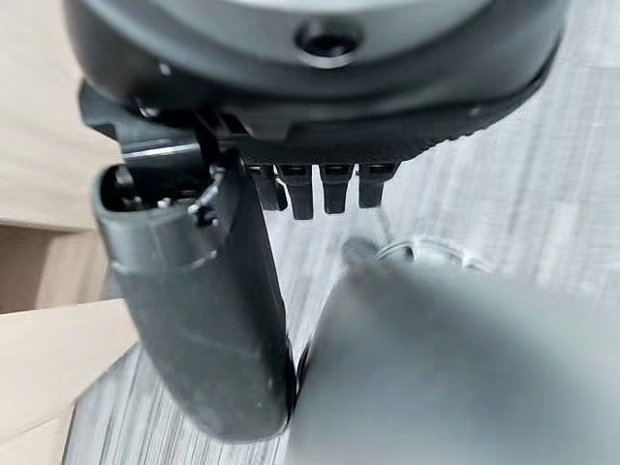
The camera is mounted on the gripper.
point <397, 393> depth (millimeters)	63
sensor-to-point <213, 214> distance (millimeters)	55
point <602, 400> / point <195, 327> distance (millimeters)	74
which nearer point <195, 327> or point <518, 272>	point <195, 327>
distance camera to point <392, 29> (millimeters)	41
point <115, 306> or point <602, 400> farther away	point <115, 306>
